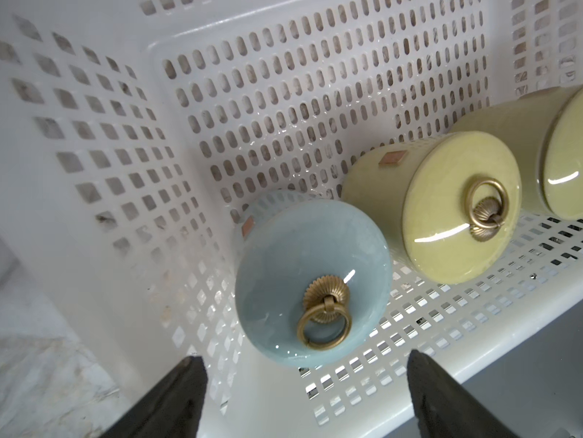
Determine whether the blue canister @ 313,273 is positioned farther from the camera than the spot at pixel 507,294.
Nope.
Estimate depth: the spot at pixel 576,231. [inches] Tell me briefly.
The depth is 7.4 in.
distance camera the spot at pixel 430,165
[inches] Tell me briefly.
Maybe 4.8 in.
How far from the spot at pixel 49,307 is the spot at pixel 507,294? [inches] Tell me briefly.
About 12.4 in apart.
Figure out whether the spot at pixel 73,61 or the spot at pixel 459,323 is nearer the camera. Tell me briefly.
The spot at pixel 73,61, I think.
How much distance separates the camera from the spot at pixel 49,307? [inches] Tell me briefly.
The spot at pixel 49,307 sits about 6.8 in away.
